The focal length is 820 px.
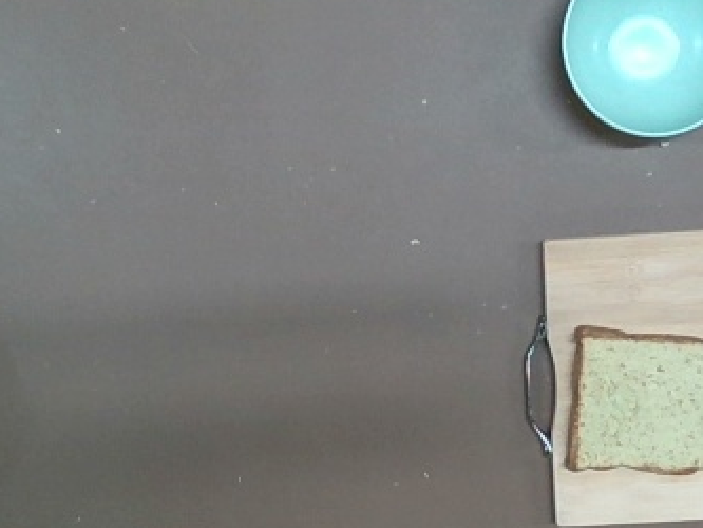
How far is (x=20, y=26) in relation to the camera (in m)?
0.681

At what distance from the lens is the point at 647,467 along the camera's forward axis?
0.626 meters

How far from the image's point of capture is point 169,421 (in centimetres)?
69.7

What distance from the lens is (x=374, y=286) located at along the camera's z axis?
65.7 centimetres

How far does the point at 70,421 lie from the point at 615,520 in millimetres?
458

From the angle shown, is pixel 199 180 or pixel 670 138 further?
pixel 199 180

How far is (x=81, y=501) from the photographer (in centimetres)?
71.8

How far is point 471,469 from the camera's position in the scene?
66.0 cm

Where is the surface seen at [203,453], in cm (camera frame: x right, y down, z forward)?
(-12.1, 15.8, 69.6)

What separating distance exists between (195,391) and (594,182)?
36.4cm

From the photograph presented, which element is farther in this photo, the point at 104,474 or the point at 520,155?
the point at 104,474

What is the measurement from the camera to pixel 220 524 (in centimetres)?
70.1

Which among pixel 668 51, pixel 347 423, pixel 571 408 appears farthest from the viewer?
pixel 347 423

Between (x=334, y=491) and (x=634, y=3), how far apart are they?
45.1cm

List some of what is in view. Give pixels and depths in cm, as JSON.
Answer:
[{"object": "cutting board", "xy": [678, 488], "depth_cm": 62.3}]

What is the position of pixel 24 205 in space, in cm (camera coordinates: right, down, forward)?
(-25.7, -4.5, 69.7)

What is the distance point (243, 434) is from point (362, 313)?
14.2cm

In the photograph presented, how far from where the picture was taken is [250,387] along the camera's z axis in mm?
683
